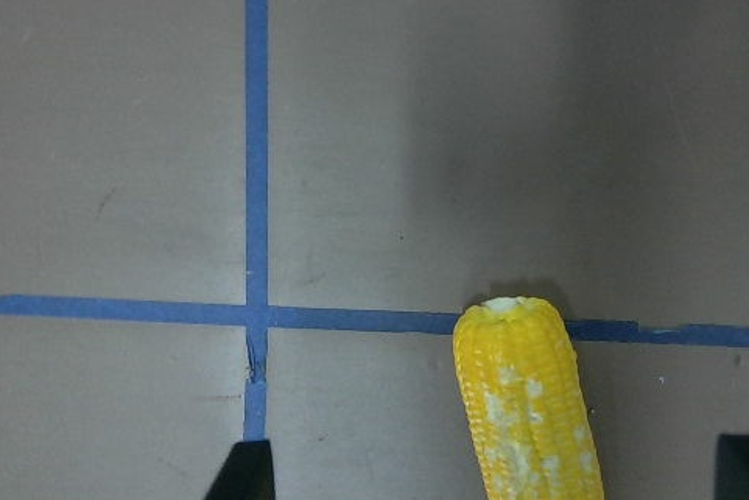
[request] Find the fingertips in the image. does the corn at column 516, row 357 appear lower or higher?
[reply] higher
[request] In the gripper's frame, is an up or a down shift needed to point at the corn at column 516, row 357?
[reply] down
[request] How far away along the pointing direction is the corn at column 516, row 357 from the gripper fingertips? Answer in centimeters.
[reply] 12.8 cm
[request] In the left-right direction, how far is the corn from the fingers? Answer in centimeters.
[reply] right: 2.0 cm
